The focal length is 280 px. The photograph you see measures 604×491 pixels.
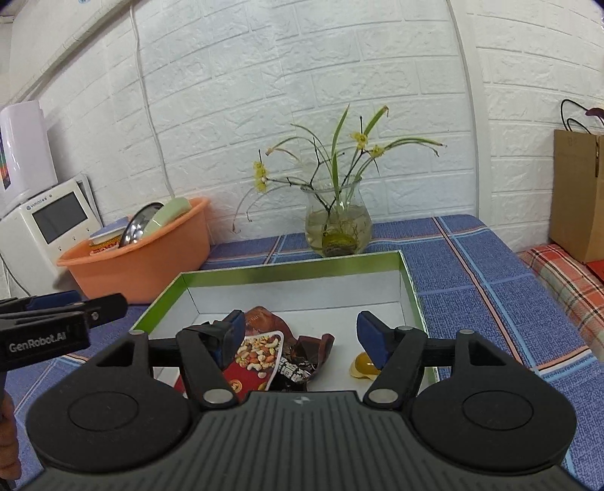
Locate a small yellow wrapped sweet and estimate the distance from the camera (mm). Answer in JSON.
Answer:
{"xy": [362, 366], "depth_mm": 233}

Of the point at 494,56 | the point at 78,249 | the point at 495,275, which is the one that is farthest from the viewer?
the point at 78,249

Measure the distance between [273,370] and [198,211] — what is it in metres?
0.337

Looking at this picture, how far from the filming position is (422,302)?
313mm

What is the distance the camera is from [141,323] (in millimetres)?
265

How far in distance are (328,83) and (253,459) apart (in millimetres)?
539

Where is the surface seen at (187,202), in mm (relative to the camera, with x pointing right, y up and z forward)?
(-207, 80, 465)

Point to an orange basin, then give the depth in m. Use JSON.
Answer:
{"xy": [139, 260], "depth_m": 0.376}

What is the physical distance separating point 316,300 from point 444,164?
37.3cm

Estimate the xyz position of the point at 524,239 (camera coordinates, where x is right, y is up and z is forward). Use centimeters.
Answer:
(51.1, 1.8, 50.6)

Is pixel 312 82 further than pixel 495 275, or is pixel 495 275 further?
pixel 312 82

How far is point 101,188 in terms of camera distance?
2.076 feet

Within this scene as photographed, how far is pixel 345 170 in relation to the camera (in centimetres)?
47.6

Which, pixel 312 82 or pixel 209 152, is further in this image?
pixel 209 152

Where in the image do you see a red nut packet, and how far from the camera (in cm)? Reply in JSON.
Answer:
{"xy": [256, 358], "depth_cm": 24.5}

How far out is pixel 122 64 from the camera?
18.50 inches

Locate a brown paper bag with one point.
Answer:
[577, 192]

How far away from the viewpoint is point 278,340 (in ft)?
0.860

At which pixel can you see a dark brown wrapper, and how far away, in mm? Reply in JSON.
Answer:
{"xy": [302, 358], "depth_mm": 241}

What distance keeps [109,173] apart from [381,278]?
0.721 m

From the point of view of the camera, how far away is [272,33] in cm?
42.1

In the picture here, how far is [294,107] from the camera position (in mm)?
485
